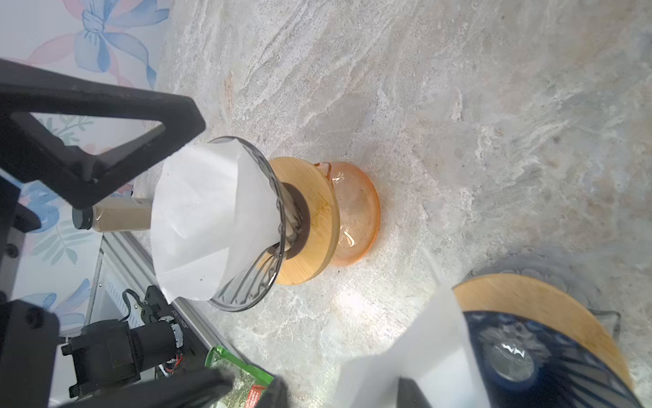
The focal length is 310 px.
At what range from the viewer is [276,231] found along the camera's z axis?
0.18m

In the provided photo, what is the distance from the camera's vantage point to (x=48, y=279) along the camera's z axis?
2.131ft

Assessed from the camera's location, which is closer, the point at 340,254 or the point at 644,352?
the point at 644,352

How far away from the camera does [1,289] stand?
0.12 metres

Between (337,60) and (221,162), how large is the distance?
22.3 centimetres

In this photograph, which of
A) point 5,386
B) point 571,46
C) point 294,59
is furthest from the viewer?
point 294,59

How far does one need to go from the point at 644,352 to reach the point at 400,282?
0.593 ft

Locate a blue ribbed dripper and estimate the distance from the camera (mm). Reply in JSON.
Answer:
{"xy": [569, 398], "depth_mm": 138}

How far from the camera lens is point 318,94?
364 millimetres

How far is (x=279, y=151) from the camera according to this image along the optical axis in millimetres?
397

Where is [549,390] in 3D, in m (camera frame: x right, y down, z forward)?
(0.117, 0.091, 0.151)

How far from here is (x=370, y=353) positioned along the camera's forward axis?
1.044ft

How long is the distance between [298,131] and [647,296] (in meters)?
0.34

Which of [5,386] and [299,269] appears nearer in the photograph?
[5,386]

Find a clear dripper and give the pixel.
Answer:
(258, 268)

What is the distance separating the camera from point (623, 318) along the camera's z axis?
0.20 meters

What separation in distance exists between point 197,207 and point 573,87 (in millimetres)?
286

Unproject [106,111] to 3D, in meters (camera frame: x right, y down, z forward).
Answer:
(-0.079, -0.031, 0.118)

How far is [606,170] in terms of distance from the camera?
0.21 meters
